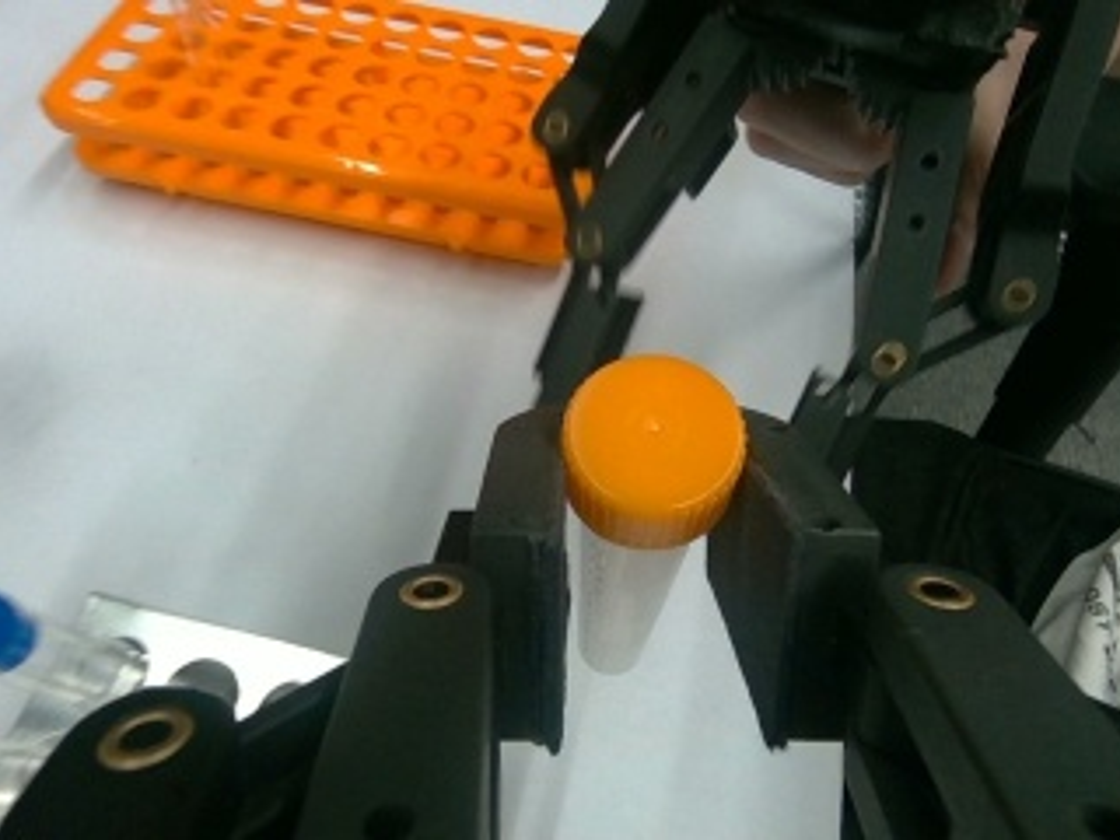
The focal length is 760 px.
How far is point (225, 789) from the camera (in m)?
0.06
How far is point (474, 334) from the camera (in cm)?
33.6
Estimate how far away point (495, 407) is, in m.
0.32
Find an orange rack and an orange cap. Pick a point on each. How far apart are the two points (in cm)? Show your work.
Orange rack: pixel (337, 113), depth ≈ 33.3 cm
Orange cap: pixel (656, 428), depth ≈ 9.5 cm
Offset in the image plane ≈ 17.6 cm
Depth offset = 33.3 - 9.5 = 23.8 cm
Straight-line distance = √(offset in the image plane² + depth offset²) = √(17.6² + 23.8²) = 29.6 cm
